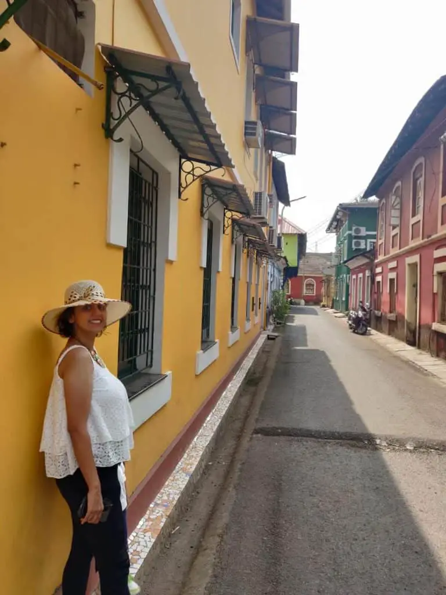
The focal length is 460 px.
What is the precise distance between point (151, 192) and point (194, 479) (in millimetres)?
2473

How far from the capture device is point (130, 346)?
140 inches

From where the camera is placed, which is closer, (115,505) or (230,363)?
(115,505)

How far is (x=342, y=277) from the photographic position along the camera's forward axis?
34.2 m

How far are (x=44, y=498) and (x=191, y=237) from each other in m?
3.11

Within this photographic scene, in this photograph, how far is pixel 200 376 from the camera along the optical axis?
537 centimetres

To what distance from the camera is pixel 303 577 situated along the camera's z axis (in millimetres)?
2793

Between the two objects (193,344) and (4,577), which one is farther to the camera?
(193,344)

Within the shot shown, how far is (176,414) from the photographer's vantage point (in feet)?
14.0

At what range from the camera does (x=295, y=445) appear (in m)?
5.13

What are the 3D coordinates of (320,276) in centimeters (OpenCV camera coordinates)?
(1166, -254, 5522)

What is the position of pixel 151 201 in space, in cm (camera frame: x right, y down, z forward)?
(-58, -78, 374)

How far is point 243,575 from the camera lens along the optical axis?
2.82 m

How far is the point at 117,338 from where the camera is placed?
2.90 meters

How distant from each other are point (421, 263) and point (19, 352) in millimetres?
12915

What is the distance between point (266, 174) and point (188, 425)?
12.0 m

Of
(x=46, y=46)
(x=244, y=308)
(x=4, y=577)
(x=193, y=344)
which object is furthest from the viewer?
(x=244, y=308)

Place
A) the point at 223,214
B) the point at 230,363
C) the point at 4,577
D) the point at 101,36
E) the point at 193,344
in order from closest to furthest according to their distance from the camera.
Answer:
the point at 4,577 → the point at 101,36 → the point at 193,344 → the point at 223,214 → the point at 230,363

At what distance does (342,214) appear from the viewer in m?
32.4

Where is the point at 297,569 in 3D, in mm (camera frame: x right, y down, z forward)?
(463, 1698, 2881)

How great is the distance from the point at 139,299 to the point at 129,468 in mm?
1231

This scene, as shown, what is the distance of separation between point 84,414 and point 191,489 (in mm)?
2376

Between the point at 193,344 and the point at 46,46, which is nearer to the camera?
the point at 46,46
